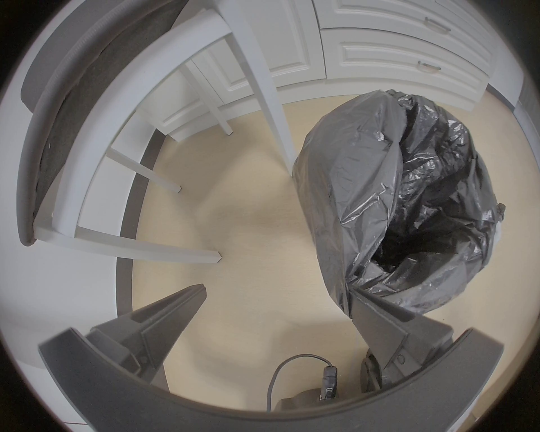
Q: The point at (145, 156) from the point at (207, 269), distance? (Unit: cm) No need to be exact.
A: 81 centimetres
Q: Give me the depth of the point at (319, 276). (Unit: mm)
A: 315 millimetres
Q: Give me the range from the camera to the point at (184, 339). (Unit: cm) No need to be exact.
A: 39 centimetres
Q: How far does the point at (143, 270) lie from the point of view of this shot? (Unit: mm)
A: 541 millimetres
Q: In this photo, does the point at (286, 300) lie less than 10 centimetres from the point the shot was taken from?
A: no
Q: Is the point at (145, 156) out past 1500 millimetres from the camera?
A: no
